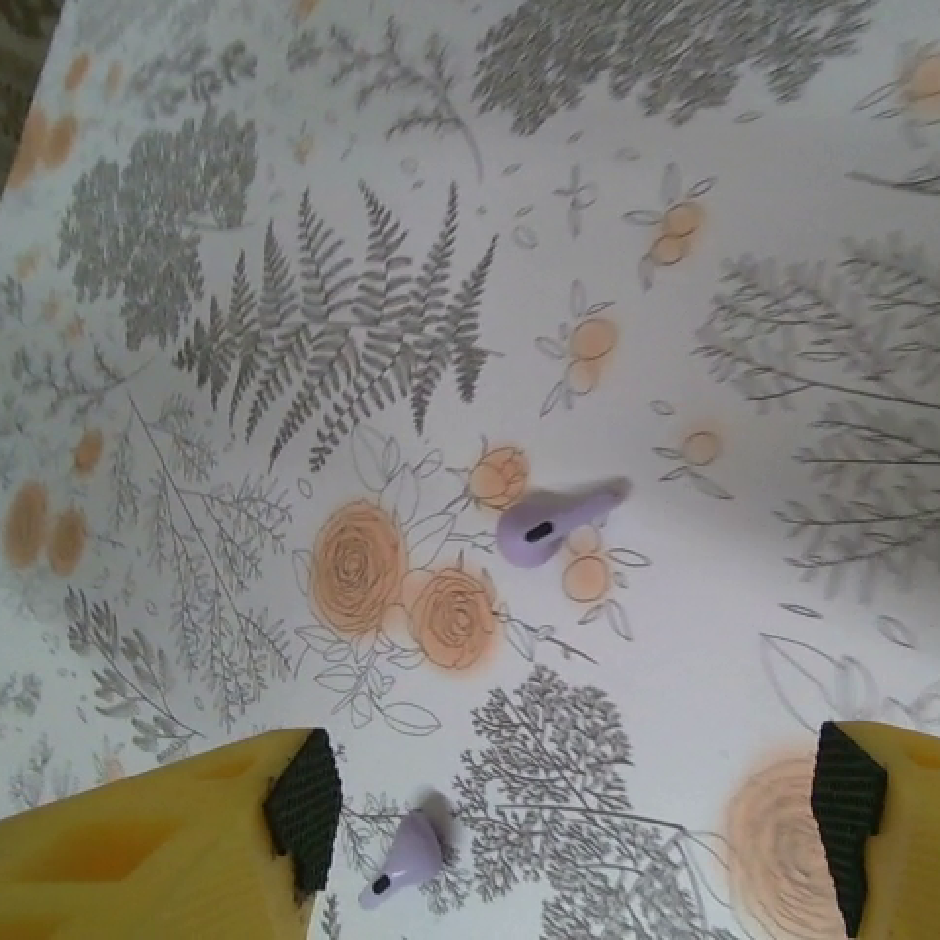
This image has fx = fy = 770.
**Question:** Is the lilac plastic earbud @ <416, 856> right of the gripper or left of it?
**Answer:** left

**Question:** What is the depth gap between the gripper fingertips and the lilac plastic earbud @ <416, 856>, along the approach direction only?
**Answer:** approximately 6.2cm

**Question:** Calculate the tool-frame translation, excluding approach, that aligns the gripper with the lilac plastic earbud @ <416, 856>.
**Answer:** 3.9cm left; 9.6cm down

